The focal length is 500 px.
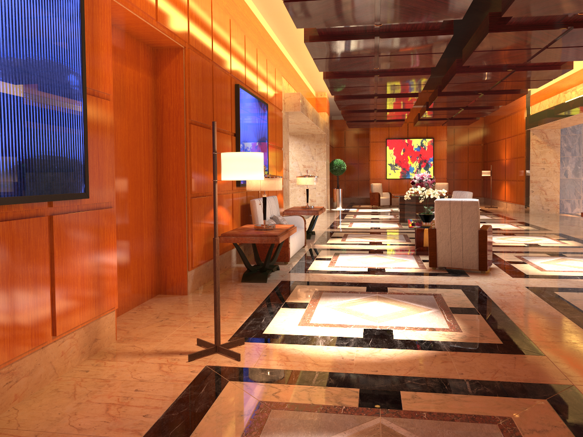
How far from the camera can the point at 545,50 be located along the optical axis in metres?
8.22

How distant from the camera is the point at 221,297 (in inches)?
208

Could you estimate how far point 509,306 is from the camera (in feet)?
15.9

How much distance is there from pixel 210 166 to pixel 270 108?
3815 millimetres

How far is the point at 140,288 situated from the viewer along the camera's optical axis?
5061mm

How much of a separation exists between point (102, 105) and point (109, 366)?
1.82 metres

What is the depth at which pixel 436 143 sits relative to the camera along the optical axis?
70.1 feet

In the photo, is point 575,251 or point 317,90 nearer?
point 575,251

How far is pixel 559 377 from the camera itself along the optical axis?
3.14 m

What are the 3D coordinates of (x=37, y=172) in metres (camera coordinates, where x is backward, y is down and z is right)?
(-2.86, -0.15, -1.44)

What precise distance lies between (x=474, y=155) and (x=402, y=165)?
4.09m

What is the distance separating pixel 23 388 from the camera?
9.48 feet

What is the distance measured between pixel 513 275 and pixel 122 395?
5.08 m

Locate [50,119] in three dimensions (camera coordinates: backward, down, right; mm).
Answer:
(-2983, -468, -1422)

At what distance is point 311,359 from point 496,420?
1281 mm

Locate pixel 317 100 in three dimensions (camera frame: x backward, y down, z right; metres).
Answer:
(-17.39, -3.36, 0.91)

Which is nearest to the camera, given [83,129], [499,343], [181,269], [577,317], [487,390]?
[487,390]

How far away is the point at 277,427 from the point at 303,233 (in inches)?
242

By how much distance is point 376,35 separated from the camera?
741 centimetres

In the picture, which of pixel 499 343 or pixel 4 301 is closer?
pixel 4 301

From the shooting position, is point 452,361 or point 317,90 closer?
point 452,361

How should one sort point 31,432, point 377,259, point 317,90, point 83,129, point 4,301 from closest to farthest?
point 31,432 → point 4,301 → point 83,129 → point 377,259 → point 317,90

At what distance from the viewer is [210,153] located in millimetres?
6075
